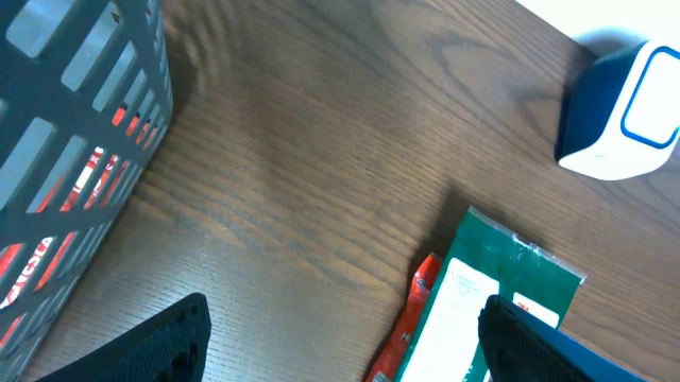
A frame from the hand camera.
### Distance from the jaw tips to the package @ (494,264) along the approach axis (cm)? Digits only.
16.4

### Relative to the hand, does the red snack bag @ (405,330) fall on the left or right?
right

### The package @ (494,264), left or right of the fingertips, and how much (cm)? Digits only. Use signs: + is right.
12.9

### What's the remaining forward stroke to the red snack bag @ (405,330) (cm)? Digits only.
13.8

